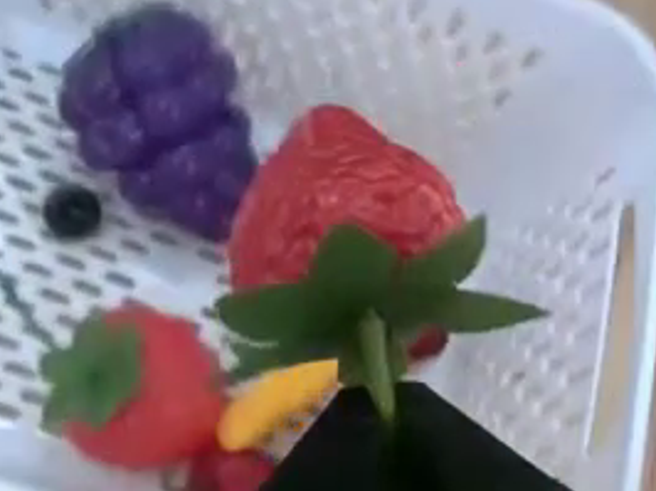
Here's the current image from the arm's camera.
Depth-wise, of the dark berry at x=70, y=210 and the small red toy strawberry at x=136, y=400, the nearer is the small red toy strawberry.
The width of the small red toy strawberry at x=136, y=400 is four centimetres.
